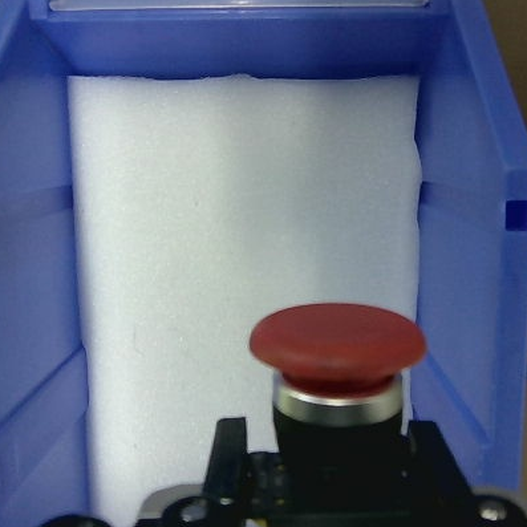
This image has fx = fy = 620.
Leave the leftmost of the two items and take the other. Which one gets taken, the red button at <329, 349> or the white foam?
the red button
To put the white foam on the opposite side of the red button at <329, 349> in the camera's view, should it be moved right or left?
right
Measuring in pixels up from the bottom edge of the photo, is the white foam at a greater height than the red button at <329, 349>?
yes
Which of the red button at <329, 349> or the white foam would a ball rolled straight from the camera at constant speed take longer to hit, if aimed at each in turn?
the white foam
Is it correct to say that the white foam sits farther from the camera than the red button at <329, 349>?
yes
